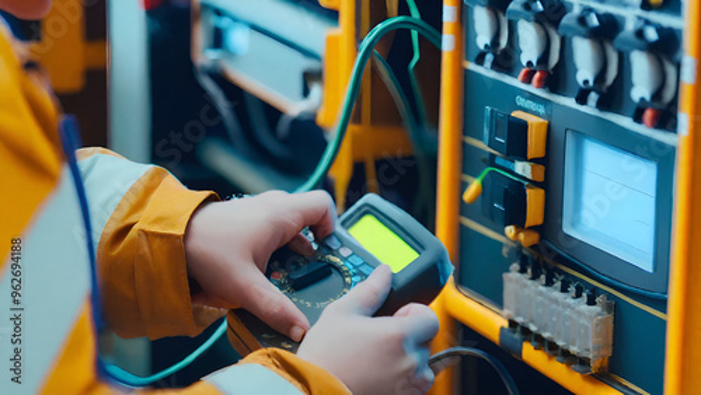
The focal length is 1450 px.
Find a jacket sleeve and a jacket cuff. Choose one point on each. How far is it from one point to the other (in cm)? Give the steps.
Jacket sleeve: pixel (142, 245), depth ≈ 124.5 cm
Jacket cuff: pixel (168, 262), depth ≈ 124.5 cm
Difference across the image ≈ 2.7 cm
Depth difference = 124.5 - 124.5 = 0.0 cm
Total distance = sqrt(difference across the image^2 + depth difference^2) = sqrt(2.7^2 + 0.0^2) = 2.7 cm
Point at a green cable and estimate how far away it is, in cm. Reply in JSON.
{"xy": [306, 185], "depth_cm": 152.7}
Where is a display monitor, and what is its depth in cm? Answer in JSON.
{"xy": [610, 199], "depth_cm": 120.5}
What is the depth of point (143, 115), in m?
1.724
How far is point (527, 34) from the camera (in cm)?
123.7
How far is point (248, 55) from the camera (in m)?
1.670
